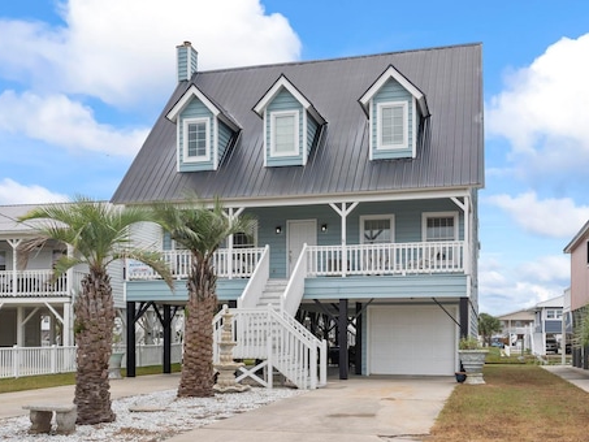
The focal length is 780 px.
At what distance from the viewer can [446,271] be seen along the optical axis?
20.3 m

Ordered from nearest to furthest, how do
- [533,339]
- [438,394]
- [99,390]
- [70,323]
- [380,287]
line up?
[99,390]
[438,394]
[380,287]
[70,323]
[533,339]

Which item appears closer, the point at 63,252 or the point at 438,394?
the point at 438,394

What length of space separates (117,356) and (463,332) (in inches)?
378

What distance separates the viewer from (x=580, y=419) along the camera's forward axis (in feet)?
39.4

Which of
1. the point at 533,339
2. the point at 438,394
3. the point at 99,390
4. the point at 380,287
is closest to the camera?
the point at 99,390

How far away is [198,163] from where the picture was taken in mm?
24337

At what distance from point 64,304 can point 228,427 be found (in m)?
18.9

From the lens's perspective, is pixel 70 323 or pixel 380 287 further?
pixel 70 323

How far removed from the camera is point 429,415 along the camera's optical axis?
12.7 m

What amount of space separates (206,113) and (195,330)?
33.2ft

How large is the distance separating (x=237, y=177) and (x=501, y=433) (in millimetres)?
14342

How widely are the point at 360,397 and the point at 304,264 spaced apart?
609 cm

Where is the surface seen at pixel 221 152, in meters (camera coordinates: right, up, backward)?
(-2.27, 2.13, -24.43)

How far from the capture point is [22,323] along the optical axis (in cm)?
3063

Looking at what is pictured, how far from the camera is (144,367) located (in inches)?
1136

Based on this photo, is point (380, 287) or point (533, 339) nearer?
point (380, 287)

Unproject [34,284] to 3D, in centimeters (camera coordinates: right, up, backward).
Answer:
(-945, -229, -2883)

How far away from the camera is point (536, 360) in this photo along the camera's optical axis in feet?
123

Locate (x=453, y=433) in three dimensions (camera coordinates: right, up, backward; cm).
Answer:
(213, -285, -1050)

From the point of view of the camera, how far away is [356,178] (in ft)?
71.7

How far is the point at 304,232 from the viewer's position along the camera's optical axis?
23.7 m

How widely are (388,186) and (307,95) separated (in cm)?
603
